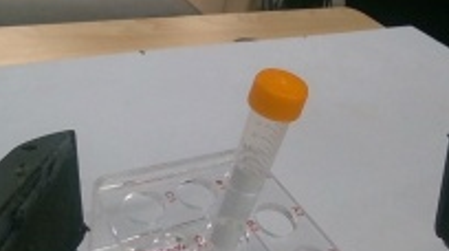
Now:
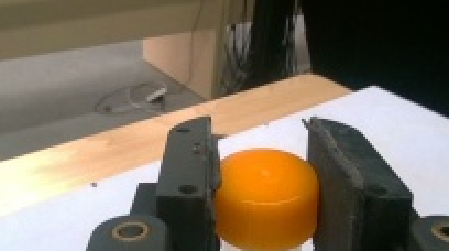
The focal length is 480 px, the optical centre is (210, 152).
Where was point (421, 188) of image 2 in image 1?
[440, 113]
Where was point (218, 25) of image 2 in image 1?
out of view
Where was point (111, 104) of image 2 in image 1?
hidden
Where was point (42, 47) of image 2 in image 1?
out of view
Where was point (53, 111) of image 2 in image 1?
hidden
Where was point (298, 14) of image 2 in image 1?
out of view
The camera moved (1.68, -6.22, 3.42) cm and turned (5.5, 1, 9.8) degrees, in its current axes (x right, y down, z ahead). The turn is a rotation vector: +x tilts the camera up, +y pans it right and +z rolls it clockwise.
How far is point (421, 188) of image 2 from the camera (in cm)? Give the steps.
In image 1: (440, 113)
Lens distortion: small
Without the rotation = (440, 113) rotated by (-5.5, -1, -9.8) degrees = (422, 122)
Parallax in y = 122 - 188 = -66 px
Pixels from centre = 122 - 152 = -30 px
Depth = (focal length × move down - pixels from centre × move ahead) / parallax = (480 × (-6.22) - (-30) × 3.42) / (-66) = (-2985.6 - (-102.6)) / (-66) = -2883 / (-66) = 43.7 cm
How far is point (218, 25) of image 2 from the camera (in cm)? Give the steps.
In image 1: out of view, so can't triangulate
Estimated depth ≈ 184.7 cm
